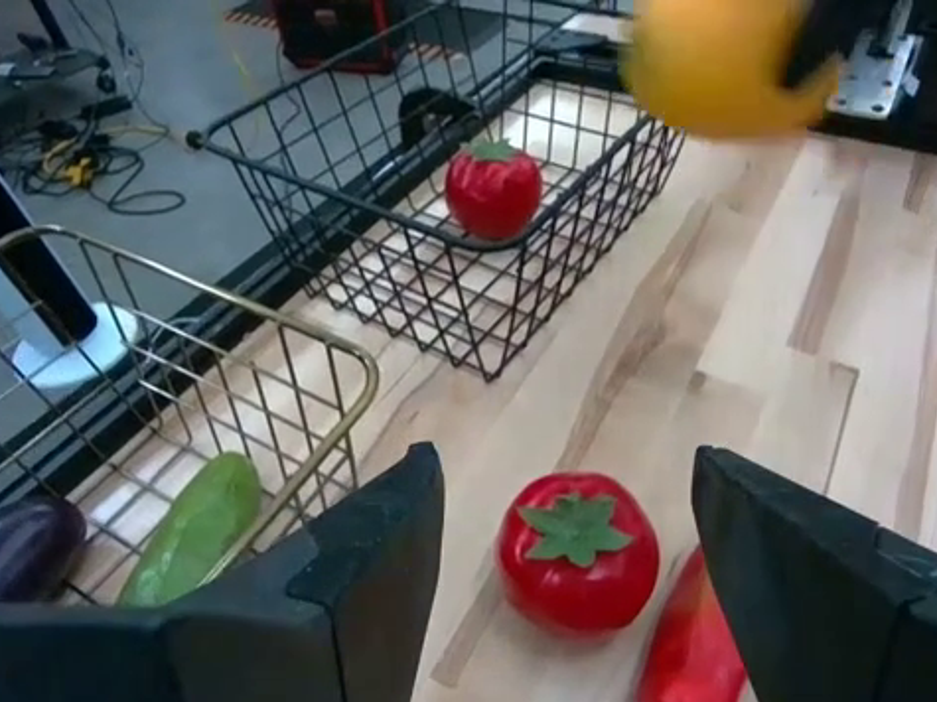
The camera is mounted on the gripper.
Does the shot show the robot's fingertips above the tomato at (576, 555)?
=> Yes
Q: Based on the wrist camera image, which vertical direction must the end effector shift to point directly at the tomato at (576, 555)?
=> Down
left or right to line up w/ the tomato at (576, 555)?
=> Right
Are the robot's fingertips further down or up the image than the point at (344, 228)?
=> Down
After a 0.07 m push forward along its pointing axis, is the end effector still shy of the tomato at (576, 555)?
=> Yes
